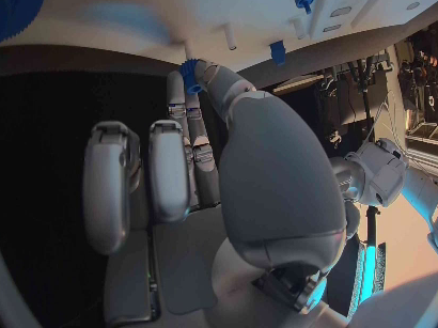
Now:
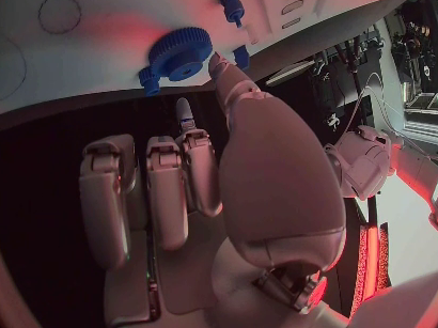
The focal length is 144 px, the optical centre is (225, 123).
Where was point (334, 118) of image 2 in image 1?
[337, 135]
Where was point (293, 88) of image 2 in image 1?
[298, 99]
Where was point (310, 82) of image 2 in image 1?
[315, 97]
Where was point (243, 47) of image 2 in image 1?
[280, 42]
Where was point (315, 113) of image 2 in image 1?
[318, 128]
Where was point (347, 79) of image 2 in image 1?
[356, 98]
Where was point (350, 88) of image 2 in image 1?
[358, 106]
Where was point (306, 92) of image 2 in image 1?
[311, 105]
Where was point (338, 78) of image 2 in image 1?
[345, 96]
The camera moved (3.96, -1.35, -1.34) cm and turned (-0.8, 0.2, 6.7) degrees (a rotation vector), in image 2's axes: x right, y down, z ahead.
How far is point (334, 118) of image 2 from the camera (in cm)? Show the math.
Same point in image 1: (337, 135)
Lens distortion: too large to triangulate
Estimated depth ≈ 187.1 cm
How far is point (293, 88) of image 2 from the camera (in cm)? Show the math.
Same point in image 1: (298, 99)
Lens distortion: too large to triangulate
Estimated depth ≈ 228.1 cm
